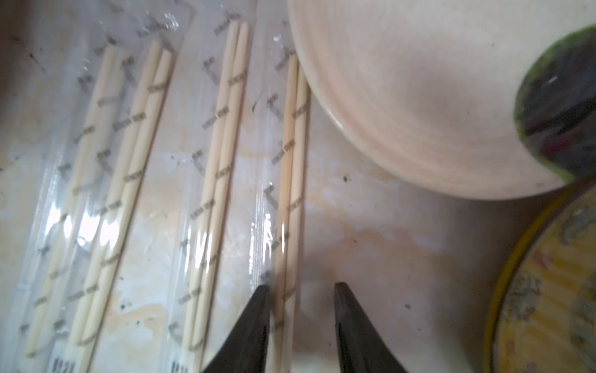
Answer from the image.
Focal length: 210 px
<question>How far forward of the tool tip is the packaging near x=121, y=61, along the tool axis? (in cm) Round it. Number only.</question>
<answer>4</answer>
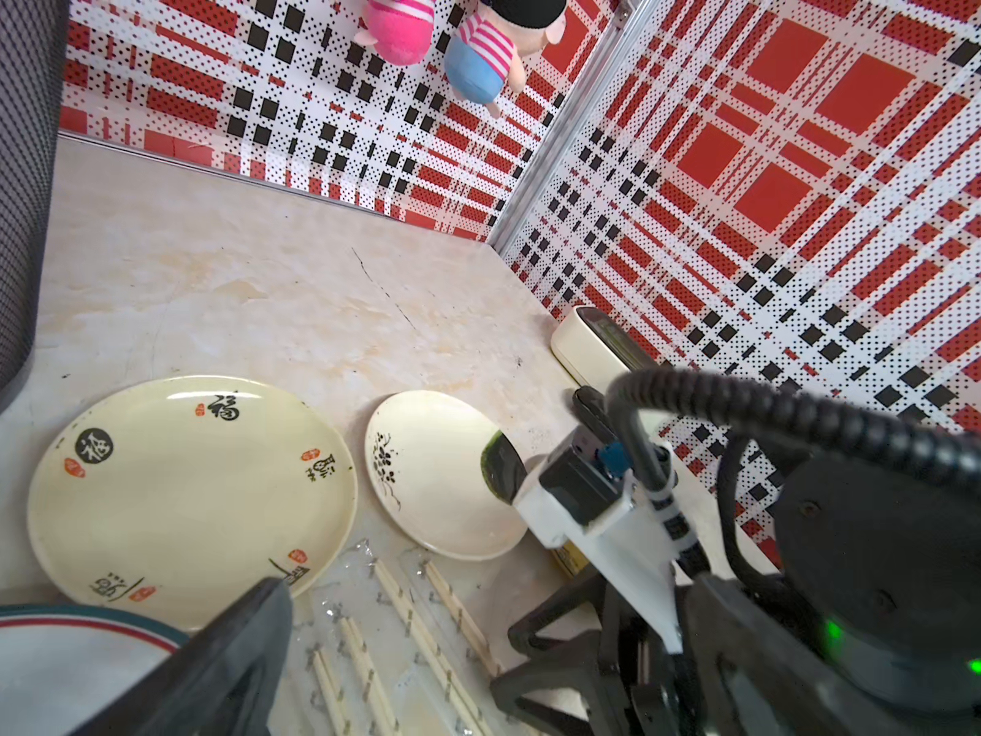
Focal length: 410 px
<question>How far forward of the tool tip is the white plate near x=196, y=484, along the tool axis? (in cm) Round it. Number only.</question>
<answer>12</answer>
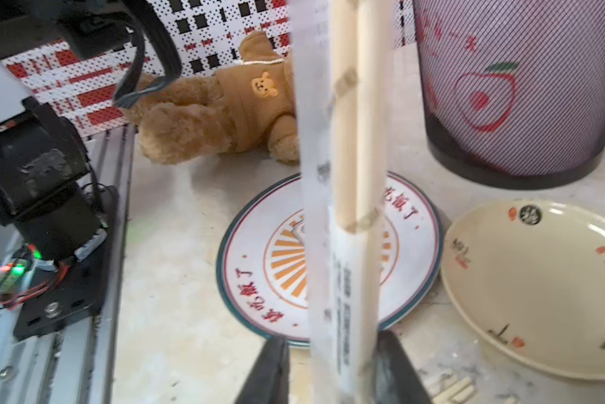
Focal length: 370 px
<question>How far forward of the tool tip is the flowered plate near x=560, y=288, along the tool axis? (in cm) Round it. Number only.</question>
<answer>15</answer>
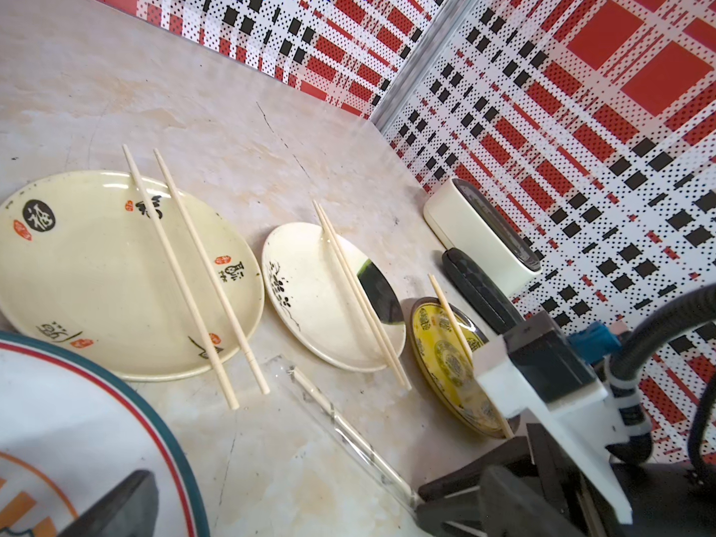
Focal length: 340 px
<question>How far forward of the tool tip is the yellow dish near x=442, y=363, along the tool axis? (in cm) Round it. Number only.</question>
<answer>22</answer>
